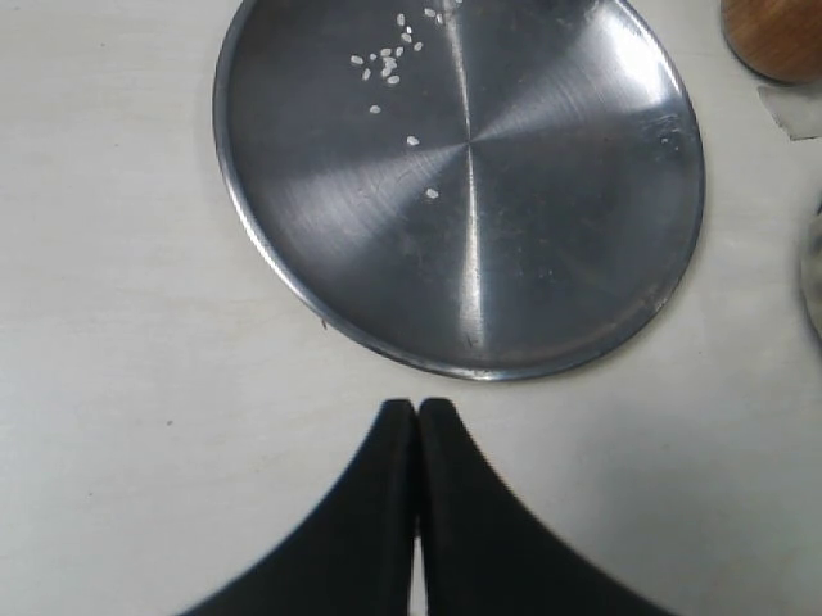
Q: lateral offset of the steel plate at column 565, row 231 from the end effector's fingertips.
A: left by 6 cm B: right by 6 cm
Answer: B
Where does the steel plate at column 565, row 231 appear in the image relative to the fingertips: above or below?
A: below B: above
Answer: B
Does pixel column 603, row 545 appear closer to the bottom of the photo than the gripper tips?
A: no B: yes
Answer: B
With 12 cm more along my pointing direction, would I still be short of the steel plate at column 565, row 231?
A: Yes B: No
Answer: A
